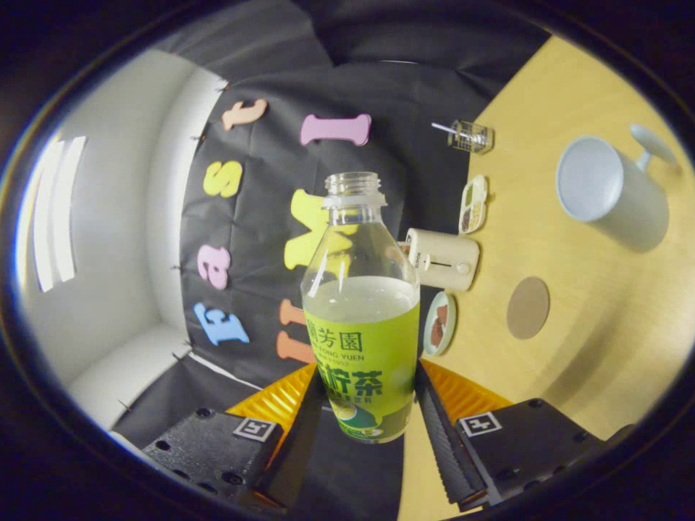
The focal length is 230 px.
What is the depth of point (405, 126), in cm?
69.7
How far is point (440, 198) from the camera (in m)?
0.751
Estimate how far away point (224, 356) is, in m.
0.968
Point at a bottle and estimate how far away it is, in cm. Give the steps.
Location: (360, 284)
Edge pixels: (303, 307), (418, 307)
Size in pixels = 418 - 303 = 115 px
True size ~ 5.2 cm
Depth = focal length * true size / size in pixels = 230 * 5.2 / 115 = 10.4 cm
